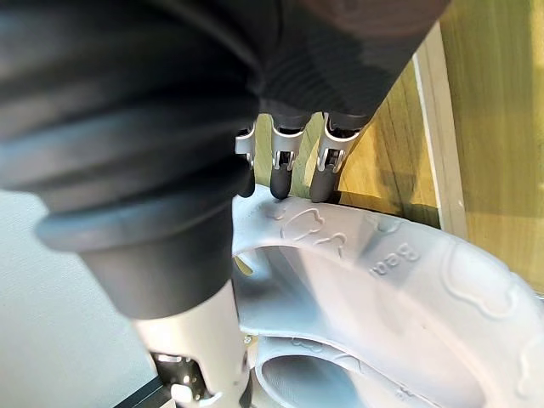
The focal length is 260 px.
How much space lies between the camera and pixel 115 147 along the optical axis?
3.9 cm

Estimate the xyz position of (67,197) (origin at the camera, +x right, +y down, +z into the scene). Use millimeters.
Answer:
(-33, -3, 42)

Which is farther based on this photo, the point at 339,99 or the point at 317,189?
the point at 317,189

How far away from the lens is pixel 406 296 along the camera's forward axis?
0.102 meters

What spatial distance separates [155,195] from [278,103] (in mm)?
45

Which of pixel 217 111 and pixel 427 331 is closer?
pixel 217 111

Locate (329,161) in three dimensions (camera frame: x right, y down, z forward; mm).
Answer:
(33, -28, 130)

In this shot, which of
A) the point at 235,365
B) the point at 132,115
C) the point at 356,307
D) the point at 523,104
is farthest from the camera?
the point at 523,104

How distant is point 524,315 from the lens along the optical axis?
0.089 metres

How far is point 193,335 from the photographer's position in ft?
0.191

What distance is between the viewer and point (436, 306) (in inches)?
3.83

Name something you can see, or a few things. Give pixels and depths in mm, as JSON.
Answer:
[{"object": "pale slipper", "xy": [459, 298], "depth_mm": 96}]

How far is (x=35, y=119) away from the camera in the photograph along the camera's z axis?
0.116 feet

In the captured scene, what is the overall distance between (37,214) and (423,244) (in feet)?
0.992

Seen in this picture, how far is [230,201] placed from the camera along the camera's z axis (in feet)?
0.186

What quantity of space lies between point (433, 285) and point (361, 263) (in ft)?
0.092

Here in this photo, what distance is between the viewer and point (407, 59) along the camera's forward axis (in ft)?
0.214

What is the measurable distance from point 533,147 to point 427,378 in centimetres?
15.7
